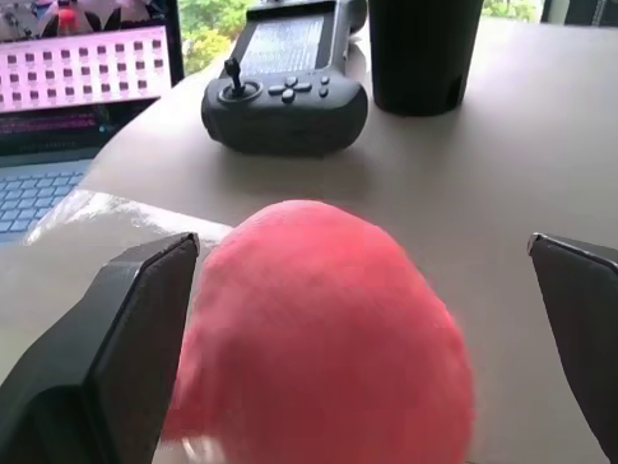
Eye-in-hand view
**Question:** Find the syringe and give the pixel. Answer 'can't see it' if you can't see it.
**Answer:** can't see it

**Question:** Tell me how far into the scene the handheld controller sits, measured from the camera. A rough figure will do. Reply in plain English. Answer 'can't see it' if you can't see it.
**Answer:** The handheld controller is at a depth of 28 cm.

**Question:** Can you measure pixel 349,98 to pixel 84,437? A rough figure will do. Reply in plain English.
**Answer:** Straight-line distance, pixel 349,98 to pixel 84,437: 23 cm.

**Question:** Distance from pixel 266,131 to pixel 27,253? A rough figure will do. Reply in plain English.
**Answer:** The distance from pixel 27,253 to pixel 266,131 is 14 cm.

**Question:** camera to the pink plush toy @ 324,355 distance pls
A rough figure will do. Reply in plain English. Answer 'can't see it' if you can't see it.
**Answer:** The pink plush toy @ 324,355 lies at roughly 12 cm from the camera.

